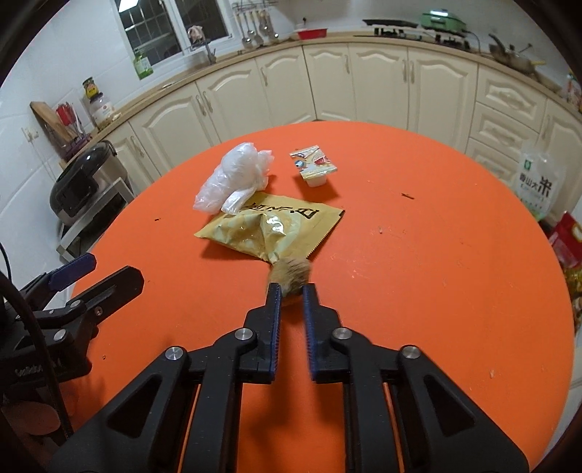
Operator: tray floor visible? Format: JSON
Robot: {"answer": false}
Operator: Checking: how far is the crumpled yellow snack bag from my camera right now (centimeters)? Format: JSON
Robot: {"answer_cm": 15.8}
